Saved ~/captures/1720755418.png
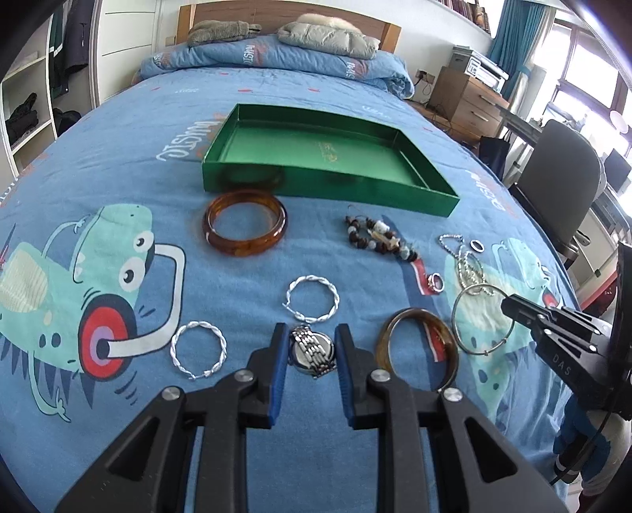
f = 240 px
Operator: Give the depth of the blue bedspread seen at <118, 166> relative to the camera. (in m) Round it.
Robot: 0.23 meters
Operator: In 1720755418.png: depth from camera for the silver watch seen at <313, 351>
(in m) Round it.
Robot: 0.12 meters
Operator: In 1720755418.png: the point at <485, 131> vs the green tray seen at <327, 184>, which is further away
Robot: the point at <485, 131>
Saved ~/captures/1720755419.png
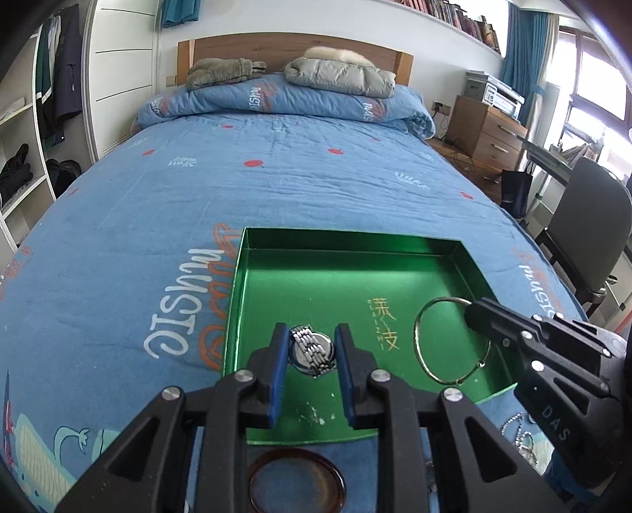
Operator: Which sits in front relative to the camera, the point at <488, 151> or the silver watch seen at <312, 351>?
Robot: the silver watch seen at <312, 351>
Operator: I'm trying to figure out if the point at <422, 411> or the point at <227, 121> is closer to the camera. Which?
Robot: the point at <422, 411>
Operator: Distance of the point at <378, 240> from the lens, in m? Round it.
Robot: 0.29 meters
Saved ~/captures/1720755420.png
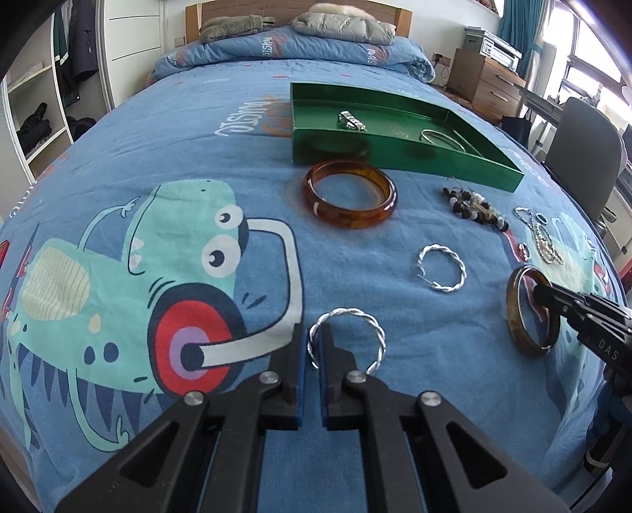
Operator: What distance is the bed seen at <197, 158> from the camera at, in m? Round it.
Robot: 0.21 meters
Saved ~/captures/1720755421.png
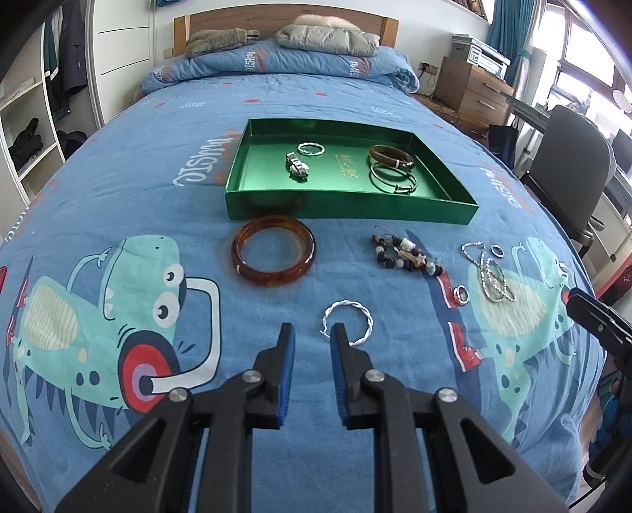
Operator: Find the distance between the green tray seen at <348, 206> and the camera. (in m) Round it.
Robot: 0.24 meters
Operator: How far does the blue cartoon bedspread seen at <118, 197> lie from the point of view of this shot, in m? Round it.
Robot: 0.25 meters
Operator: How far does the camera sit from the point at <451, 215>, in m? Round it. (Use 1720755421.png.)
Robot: 0.26 meters
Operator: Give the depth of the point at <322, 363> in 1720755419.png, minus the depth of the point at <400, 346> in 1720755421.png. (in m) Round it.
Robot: -0.06 meters
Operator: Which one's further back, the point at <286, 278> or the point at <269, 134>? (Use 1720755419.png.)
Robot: the point at <269, 134>
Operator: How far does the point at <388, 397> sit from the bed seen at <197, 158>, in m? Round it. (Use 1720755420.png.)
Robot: 0.25 meters
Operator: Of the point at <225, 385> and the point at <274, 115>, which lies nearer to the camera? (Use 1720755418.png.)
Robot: the point at <225, 385>
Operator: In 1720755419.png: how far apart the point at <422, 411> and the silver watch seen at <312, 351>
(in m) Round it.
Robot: 0.07 meters
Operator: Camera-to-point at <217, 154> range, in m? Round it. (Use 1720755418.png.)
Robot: 0.25 meters
